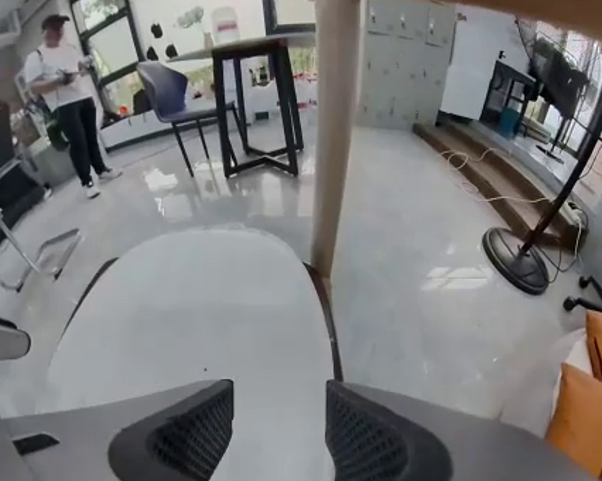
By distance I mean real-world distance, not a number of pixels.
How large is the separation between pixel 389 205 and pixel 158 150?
2.654m

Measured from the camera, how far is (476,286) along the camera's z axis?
2.694ft

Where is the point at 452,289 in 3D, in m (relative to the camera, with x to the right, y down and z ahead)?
(0.653, 0.188, 0.810)

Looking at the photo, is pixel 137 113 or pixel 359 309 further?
pixel 137 113

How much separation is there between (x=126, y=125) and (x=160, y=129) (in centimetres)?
60.0

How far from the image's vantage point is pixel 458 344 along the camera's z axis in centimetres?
63.0

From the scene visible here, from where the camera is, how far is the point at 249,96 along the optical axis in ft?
8.644

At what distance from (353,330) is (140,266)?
68.3cm

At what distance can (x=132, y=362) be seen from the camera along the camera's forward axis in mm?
116

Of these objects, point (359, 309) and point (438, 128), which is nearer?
point (359, 309)

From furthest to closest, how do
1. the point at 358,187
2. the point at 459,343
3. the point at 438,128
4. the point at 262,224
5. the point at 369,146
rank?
the point at 438,128 > the point at 369,146 > the point at 358,187 > the point at 262,224 > the point at 459,343

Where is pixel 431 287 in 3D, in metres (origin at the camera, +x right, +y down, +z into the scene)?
(0.546, 0.181, 0.815)

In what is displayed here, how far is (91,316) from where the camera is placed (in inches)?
5.05

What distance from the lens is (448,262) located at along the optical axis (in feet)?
3.030

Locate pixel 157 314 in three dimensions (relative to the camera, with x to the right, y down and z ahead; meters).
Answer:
(-0.108, 0.054, 0.136)

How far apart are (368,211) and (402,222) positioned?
0.633 ft

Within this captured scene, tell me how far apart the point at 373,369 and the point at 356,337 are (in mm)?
121

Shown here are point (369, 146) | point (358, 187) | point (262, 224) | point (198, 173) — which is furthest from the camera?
point (369, 146)

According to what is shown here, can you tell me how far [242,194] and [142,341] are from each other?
50.99 inches

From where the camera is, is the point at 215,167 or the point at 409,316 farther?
the point at 215,167

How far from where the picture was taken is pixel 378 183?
4.739 ft

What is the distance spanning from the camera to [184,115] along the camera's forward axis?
125.0cm

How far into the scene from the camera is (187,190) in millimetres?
1439
